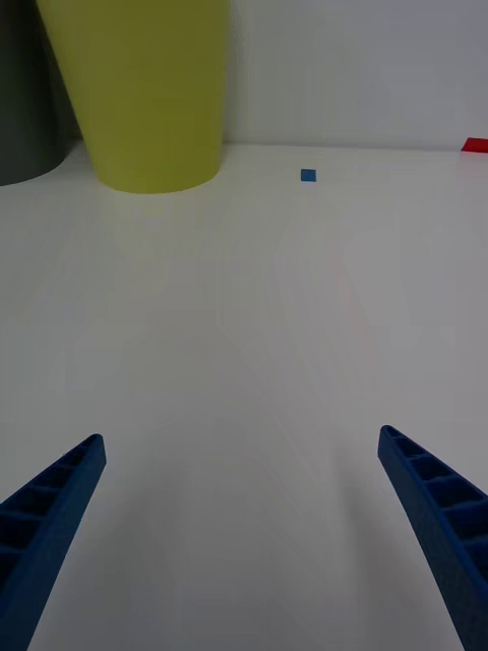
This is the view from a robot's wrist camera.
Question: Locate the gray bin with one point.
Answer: (x=25, y=102)

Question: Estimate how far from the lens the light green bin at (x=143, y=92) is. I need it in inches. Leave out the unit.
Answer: 15.1

